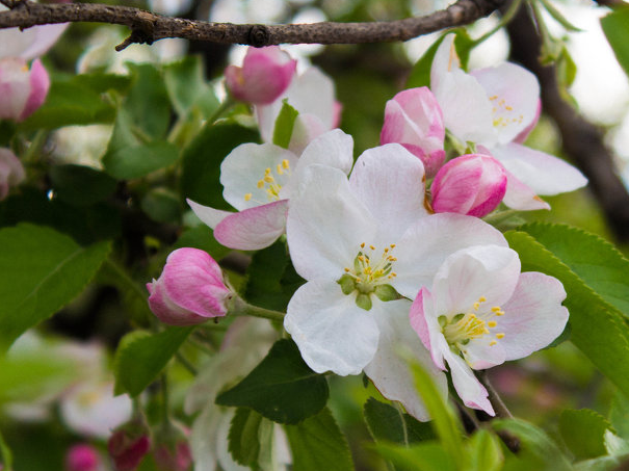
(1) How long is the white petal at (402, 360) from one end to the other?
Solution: 2.3 centimetres.
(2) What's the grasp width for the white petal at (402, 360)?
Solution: 1.5 centimetres.
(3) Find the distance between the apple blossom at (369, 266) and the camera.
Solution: 21.3 centimetres.
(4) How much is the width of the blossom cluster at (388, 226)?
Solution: 7.2 centimetres.
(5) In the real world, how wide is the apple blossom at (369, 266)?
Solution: 4.2 centimetres.
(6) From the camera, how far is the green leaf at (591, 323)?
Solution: 21.3 centimetres.
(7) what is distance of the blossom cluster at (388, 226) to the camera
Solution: 21.6 centimetres.
